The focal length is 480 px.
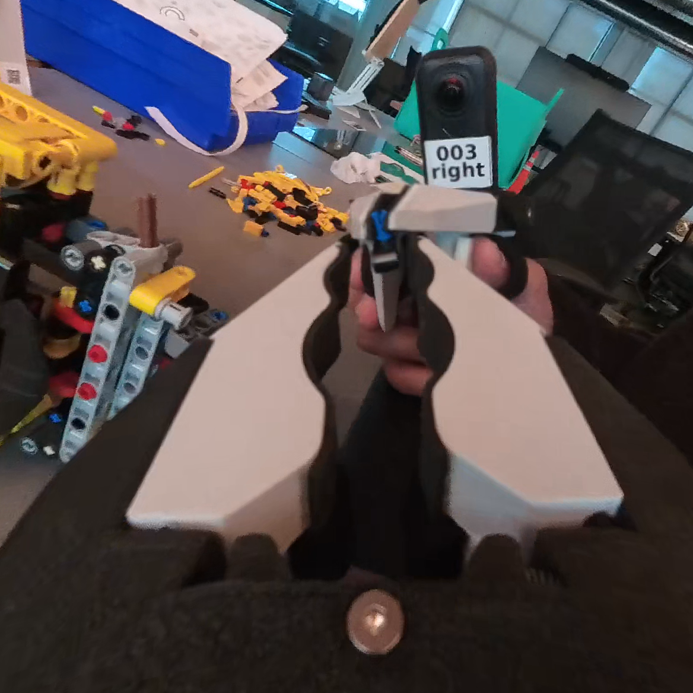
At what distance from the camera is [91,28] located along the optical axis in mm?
508

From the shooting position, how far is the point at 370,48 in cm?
136.3

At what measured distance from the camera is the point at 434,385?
0.087 metres

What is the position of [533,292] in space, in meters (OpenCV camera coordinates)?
(0.100, -0.030, 0.241)

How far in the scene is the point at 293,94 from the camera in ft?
2.178

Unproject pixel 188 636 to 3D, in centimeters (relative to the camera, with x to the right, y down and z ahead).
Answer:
(-1.5, 2.9, 5.4)

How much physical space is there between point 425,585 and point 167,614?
0.090 feet

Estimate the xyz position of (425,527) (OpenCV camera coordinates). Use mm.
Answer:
(36, 76, 216)

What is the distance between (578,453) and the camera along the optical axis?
0.072 m

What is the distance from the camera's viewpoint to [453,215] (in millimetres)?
163

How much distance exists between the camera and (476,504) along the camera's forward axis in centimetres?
7.1

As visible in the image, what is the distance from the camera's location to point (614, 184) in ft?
3.765

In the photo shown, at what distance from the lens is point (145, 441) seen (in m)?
0.079
